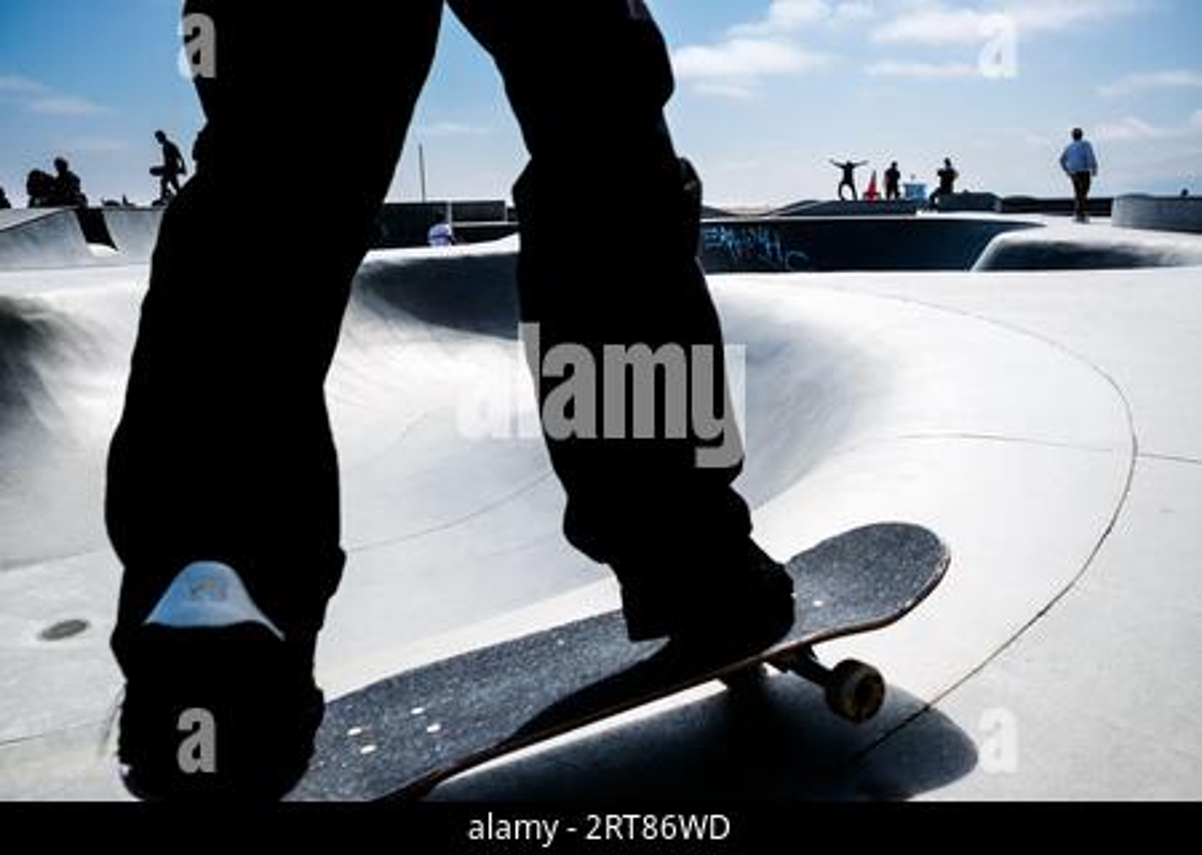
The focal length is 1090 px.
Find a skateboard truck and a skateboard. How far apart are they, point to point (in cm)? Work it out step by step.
Skateboard truck: pixel (834, 682), depth ≈ 93.8 cm
Skateboard: pixel (607, 674), depth ≈ 101.0 cm
Gap in the image plane ≈ 19.6 cm
Depth gap = 101.0 - 93.8 = 7.2 cm
Distance = √(gap in the image plane² + depth gap²) = √(19.6² + 7.2²) = 20.9 cm
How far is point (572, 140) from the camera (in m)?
0.951
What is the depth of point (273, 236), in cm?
87.8
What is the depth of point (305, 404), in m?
0.900
